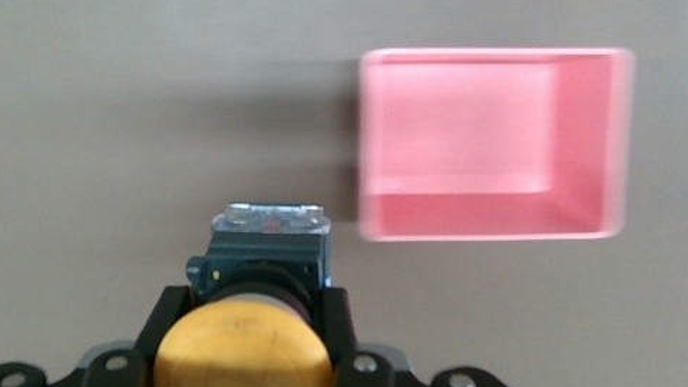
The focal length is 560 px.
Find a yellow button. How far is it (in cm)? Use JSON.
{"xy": [241, 367], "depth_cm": 11.4}
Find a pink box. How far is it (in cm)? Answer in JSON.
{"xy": [489, 142], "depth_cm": 37.9}
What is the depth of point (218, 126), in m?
0.376
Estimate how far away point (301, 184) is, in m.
0.382
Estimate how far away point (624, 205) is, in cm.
38.9
